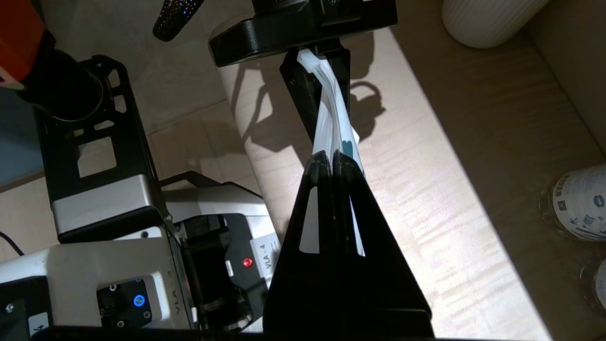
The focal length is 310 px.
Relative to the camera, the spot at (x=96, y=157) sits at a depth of 51.5 cm.
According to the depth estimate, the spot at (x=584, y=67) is 31.4 cm from the camera.
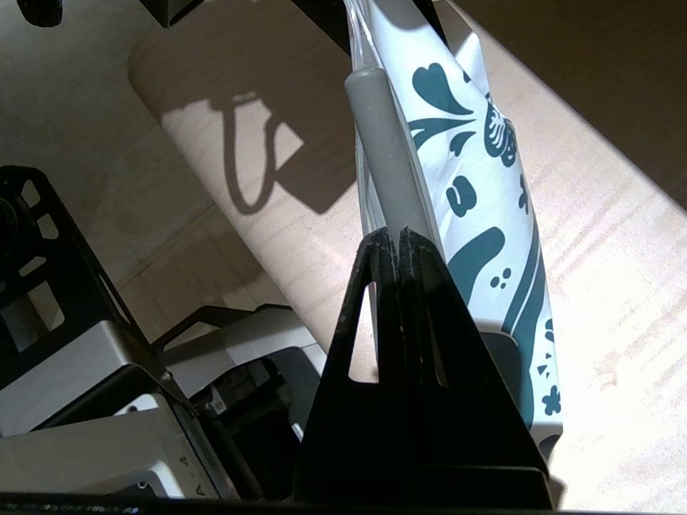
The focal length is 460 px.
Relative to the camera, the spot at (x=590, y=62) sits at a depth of 28.5 cm.
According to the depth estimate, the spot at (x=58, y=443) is 30.1 cm from the camera.
